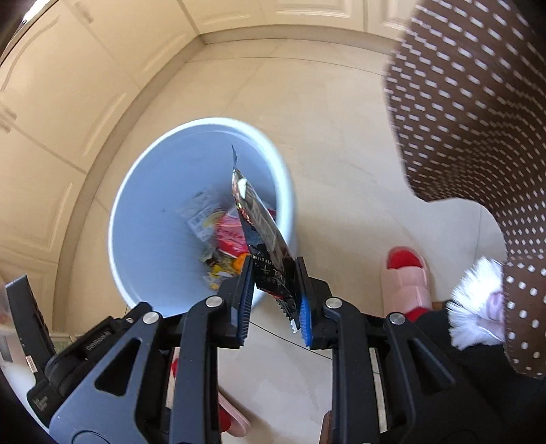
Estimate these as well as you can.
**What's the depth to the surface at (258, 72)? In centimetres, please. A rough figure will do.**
62cm.

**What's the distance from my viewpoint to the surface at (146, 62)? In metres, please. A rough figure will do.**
0.62m.

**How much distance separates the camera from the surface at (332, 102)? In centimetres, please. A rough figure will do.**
51cm.

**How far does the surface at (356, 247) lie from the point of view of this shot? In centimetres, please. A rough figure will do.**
39cm.

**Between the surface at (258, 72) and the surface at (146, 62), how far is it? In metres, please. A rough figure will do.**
0.53m.

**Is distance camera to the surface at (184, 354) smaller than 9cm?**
Yes.

